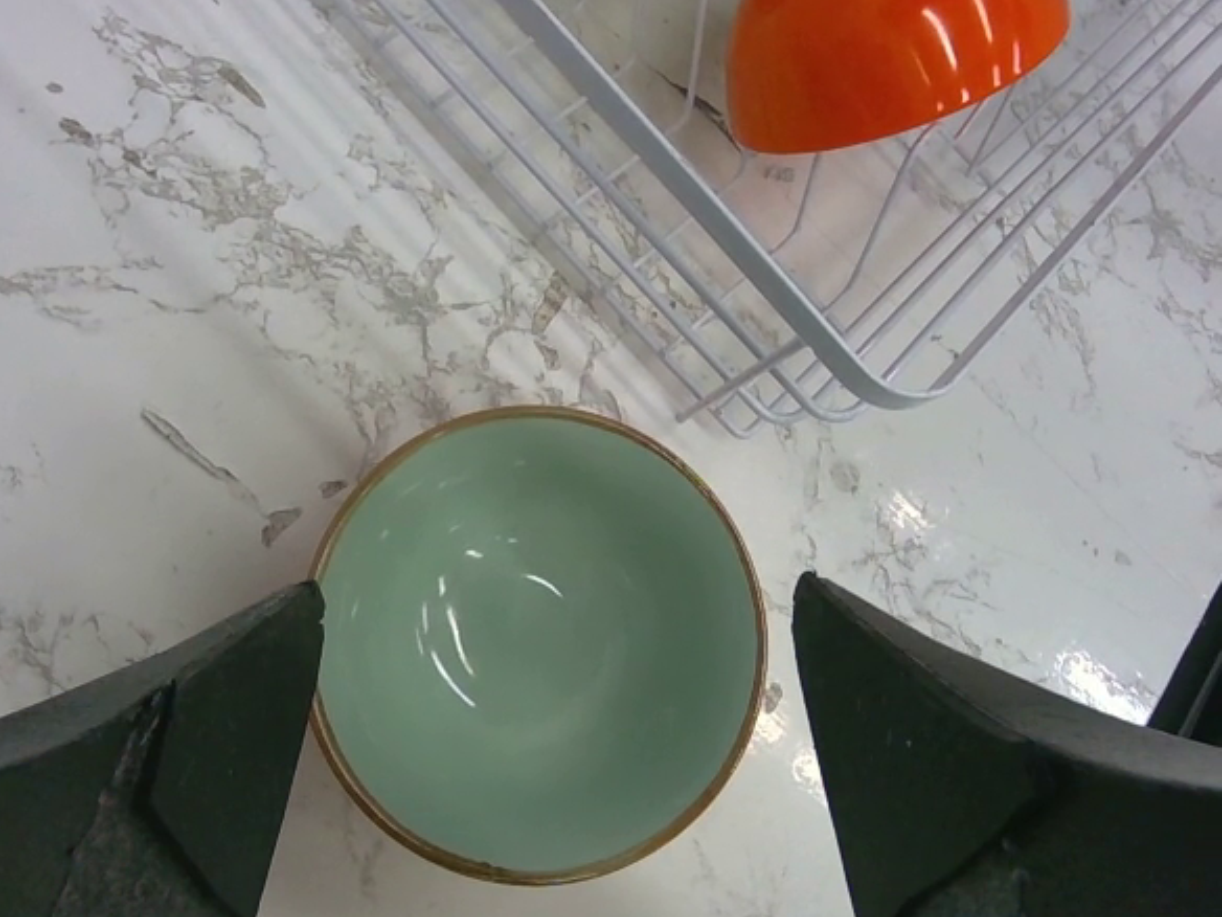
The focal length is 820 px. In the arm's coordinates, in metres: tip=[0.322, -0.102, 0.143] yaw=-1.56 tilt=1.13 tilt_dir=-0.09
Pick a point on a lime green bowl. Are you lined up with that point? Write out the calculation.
Lime green bowl: pixel (545, 662)
Going straight down, the gripper lands at: (490, 637)
Error right in the picture: about 0.017 m
Error up in the picture: about -0.007 m
Picture right, in the arm's axes = (cos(yaw), sin(yaw)) = (cos(-1.56), sin(-1.56)) = (0.011, -1.000)
Picture up, in the arm's axes = (-sin(yaw), cos(yaw)) = (1.000, 0.011)
Move = error right * picture right + error up * picture up = 0.017 * (0.011, -1.000) + (-0.007) * (1.000, 0.011) = (-0.007, -0.017) m
Target = tip + move = (0.322, -0.102) + (-0.007, -0.017) = (0.315, -0.119) m
Distance to move = sqrt((-0.007)^2 + (-0.017)^2) = 0.018 m
Lined up (within 0.02 m)? 0.018 < 0.02, so yes
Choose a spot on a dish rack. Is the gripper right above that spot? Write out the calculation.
Dish rack: pixel (829, 285)
Going straight down, the gripper lands at: (490, 637)
Error right in the picture: about 0.146 m
Error up in the picture: about 0.148 m
Picture right, in the arm's axes = (cos(yaw), sin(yaw)) = (cos(-1.56), sin(-1.56)) = (0.011, -1.000)
Picture up, in the arm's axes = (-sin(yaw), cos(yaw)) = (1.000, 0.011)
Move = error right * picture right + error up * picture up = 0.146 * (0.011, -1.000) + 0.148 * (1.000, 0.011) = (0.150, -0.144) m
Target = tip + move = (0.322, -0.102) + (0.150, -0.144) = (0.472, -0.246) m
Distance to move = sqrt(0.150^2 + (-0.144)^2) = 0.208 m
Lined up (within 0.02 m)? 0.208 >= 0.02, so no
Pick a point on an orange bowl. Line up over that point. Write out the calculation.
Orange bowl: pixel (833, 70)
Going straight down, the gripper lands at: (490, 637)
Error right in the picture: about 0.097 m
Error up in the picture: about 0.168 m
Picture right, in the arm's axes = (cos(yaw), sin(yaw)) = (cos(-1.56), sin(-1.56)) = (0.011, -1.000)
Picture up, in the arm's axes = (-sin(yaw), cos(yaw)) = (1.000, 0.011)
Move = error right * picture right + error up * picture up = 0.097 * (0.011, -1.000) + 0.168 * (1.000, 0.011) = (0.169, -0.095) m
Target = tip + move = (0.322, -0.102) + (0.169, -0.095) = (0.491, -0.197) m
Distance to move = sqrt(0.169^2 + (-0.095)^2) = 0.194 m
Lined up before the move (within 0.02 m)? 0.194 >= 0.02, so no
